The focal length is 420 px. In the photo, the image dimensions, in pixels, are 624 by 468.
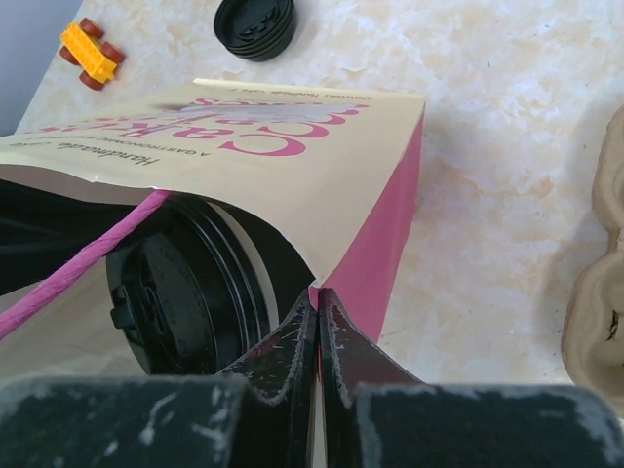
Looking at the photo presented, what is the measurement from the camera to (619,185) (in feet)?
0.868

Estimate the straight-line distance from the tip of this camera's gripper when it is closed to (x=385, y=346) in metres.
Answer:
0.252

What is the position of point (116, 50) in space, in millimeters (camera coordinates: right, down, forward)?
(-258, -243, 567)

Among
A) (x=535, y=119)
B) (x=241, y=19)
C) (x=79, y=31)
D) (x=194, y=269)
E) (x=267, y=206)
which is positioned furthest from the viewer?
(x=79, y=31)

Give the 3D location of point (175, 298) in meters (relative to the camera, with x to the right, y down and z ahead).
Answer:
(-0.053, 0.025, 0.166)

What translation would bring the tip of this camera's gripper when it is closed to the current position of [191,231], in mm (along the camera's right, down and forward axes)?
(-46, -22, 7)

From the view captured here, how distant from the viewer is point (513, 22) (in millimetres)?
377

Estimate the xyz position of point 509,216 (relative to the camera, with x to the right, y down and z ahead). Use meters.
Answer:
(0.169, -0.015, 0.354)

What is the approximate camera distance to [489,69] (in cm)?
37.9

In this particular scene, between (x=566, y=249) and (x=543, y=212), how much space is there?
3.5cm

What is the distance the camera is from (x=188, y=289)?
15.7cm

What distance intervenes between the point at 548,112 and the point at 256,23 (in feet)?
1.040

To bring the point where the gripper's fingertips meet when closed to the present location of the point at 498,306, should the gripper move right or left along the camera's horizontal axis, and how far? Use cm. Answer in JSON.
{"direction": "right", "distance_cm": 15.4}

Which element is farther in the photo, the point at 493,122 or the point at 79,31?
the point at 79,31

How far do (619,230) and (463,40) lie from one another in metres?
0.231

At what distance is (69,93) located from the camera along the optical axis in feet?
2.008

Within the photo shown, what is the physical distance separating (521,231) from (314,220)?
275mm

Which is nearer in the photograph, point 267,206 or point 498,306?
point 267,206

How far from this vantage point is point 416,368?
14.38 inches

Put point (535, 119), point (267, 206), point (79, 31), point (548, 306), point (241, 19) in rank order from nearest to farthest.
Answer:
point (267, 206) < point (548, 306) < point (535, 119) < point (241, 19) < point (79, 31)

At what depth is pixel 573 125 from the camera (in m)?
0.343

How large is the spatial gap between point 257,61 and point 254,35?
0.095 feet

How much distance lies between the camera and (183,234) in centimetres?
15.7

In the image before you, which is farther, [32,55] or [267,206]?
[32,55]

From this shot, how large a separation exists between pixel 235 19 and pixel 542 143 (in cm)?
35.6

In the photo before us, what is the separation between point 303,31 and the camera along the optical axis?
46.8 centimetres

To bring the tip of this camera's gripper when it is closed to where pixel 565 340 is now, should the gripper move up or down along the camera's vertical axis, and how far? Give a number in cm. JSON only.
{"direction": "down", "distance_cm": 4.9}
